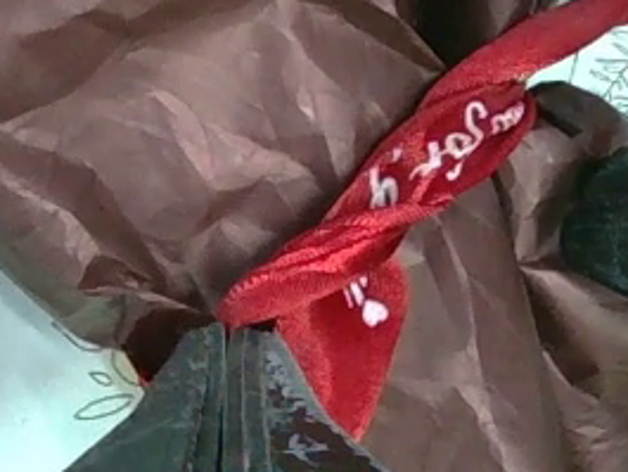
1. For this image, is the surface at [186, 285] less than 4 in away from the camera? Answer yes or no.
no
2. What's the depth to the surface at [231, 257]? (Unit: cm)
approximately 15.5 cm
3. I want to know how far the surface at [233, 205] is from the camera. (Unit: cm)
approximately 15.4 cm
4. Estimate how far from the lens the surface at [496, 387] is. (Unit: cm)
approximately 17.0 cm
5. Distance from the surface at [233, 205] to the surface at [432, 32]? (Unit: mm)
approximately 56 mm
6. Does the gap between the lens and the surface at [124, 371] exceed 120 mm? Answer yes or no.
yes
